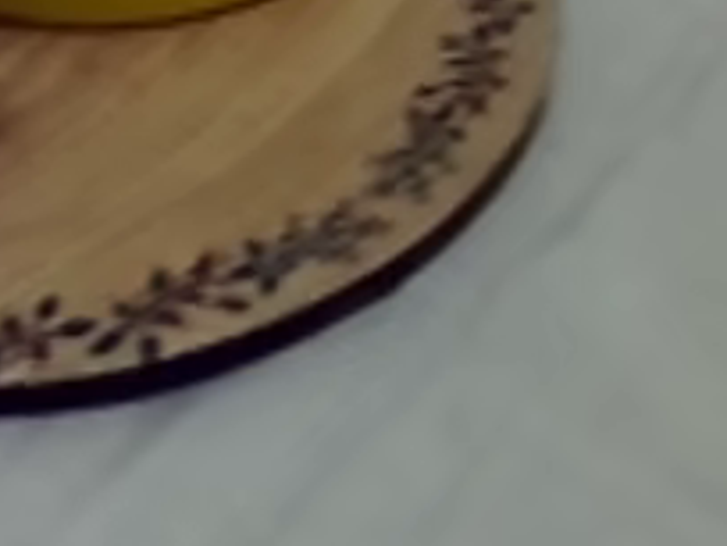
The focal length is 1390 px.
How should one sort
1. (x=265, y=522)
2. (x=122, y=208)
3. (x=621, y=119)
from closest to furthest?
(x=265, y=522), (x=122, y=208), (x=621, y=119)

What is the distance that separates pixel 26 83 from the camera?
0.382m

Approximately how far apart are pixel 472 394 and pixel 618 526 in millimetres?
47

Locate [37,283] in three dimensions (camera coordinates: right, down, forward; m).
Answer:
(-0.078, 0.002, 0.327)

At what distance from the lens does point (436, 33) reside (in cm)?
39.8

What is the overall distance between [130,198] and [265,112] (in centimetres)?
4.8

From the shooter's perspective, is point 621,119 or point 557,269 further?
point 621,119

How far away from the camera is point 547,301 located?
35.0 cm

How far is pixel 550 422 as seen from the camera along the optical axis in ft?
1.062

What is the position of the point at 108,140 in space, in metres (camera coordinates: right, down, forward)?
(-0.068, -0.035, 0.366)

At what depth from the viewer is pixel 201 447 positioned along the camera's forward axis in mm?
310

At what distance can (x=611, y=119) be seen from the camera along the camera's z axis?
39.9cm

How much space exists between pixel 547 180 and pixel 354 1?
0.271ft

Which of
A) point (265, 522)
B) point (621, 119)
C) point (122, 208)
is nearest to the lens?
point (265, 522)

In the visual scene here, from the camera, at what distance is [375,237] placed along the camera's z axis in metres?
0.339

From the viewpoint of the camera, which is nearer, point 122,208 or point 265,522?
point 265,522

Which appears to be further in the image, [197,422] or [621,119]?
[621,119]

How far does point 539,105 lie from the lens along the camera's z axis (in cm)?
40.1

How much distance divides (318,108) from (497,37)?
5.8 centimetres

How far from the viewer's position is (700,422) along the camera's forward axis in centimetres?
32.8

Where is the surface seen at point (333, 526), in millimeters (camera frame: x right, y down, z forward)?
(-7, 55, 299)

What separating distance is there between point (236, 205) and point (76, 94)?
6.6 centimetres

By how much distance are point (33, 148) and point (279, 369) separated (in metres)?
0.096
